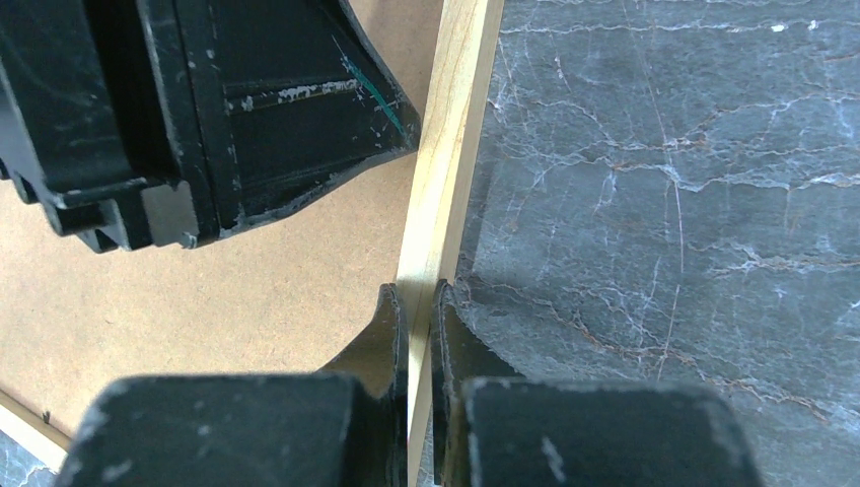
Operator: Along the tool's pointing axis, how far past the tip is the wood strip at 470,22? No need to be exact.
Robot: approx. 6 cm
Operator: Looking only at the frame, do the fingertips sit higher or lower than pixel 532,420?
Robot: higher
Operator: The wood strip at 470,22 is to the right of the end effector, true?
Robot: yes
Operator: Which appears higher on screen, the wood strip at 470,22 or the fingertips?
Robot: the wood strip at 470,22
